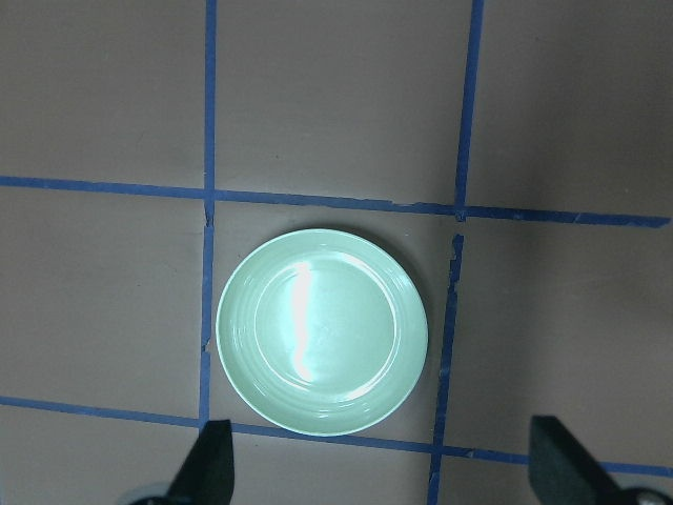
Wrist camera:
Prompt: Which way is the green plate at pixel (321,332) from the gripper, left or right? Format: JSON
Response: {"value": "left"}

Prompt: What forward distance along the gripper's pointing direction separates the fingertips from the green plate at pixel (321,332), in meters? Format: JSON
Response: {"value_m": 0.318}

